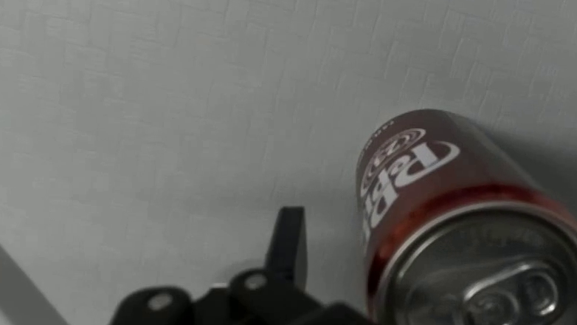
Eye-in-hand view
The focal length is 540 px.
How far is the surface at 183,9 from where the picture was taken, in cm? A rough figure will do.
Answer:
21cm
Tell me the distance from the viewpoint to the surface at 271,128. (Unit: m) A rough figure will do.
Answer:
0.22m
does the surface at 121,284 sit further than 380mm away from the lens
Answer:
No
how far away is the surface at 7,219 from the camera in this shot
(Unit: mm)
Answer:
243mm
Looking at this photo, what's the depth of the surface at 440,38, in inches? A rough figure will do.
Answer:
8in
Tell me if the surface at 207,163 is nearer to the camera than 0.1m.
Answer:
No
